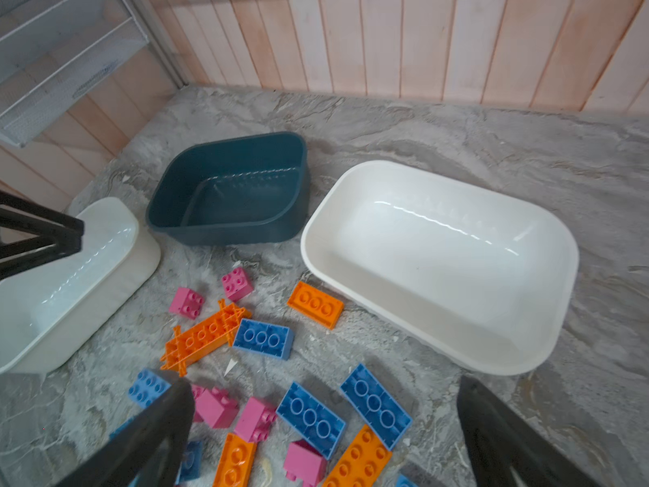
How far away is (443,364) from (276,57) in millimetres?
627

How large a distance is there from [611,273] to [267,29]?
0.66 meters

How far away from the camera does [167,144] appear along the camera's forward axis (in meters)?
0.61

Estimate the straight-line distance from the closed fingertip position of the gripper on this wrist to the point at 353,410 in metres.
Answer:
0.21

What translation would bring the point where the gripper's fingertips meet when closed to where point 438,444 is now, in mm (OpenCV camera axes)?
(105, 121, 154)

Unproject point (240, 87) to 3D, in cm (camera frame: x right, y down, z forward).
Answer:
(-22.0, -38.3, 70.3)

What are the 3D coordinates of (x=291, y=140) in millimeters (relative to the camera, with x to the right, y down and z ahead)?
(-52, -149, 417)

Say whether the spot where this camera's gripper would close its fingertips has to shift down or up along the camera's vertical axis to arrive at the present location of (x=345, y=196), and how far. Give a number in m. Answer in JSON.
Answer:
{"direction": "up", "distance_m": 0.106}

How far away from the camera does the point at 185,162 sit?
1.514 ft

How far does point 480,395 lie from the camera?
85 mm

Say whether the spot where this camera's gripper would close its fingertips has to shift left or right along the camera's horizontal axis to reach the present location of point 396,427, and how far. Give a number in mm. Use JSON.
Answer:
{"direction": "right", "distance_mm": 67}

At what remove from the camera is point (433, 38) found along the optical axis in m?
0.43

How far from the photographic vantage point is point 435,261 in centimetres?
32.6

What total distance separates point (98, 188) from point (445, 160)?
2.296 ft

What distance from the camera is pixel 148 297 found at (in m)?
0.41

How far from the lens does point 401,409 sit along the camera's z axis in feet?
0.81

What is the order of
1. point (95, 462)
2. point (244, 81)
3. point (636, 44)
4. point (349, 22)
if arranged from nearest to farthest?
point (95, 462)
point (636, 44)
point (349, 22)
point (244, 81)

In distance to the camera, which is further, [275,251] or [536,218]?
[275,251]

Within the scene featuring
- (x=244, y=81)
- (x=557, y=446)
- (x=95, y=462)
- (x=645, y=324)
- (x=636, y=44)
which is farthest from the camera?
(x=244, y=81)

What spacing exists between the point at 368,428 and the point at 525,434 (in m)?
0.22

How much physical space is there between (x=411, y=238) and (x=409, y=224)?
0.76 inches

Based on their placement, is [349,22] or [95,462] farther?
[349,22]

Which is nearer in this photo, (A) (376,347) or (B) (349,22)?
(A) (376,347)

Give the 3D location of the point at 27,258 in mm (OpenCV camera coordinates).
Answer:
(-212, 10, 192)

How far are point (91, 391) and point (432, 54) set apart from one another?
68.5cm

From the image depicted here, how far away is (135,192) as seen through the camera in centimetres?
55.0

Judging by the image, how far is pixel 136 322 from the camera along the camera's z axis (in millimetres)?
393
